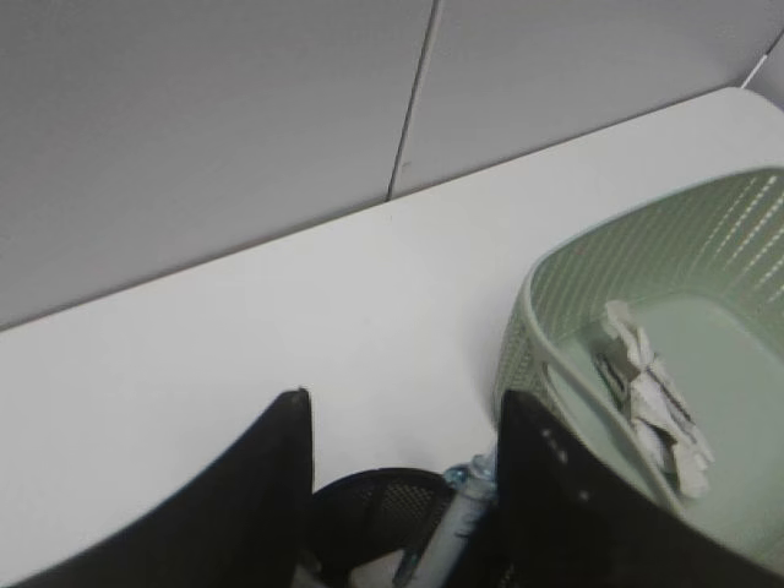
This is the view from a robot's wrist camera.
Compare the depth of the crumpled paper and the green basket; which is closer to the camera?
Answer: The crumpled paper
